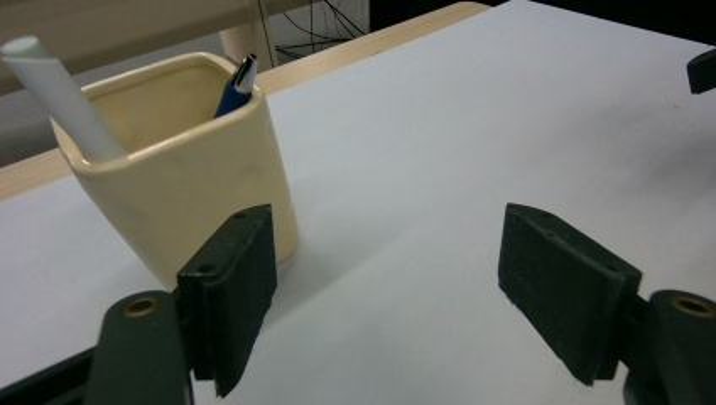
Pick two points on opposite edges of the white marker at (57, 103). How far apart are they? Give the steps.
Real size ≈ 1.4 cm
Endpoints: (47, 113), (77, 86)
Size in the image = √((77 - 47)² + (113 - 86)²) = 40 px
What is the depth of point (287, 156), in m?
0.314
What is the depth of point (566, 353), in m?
0.077
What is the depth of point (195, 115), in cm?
22.1
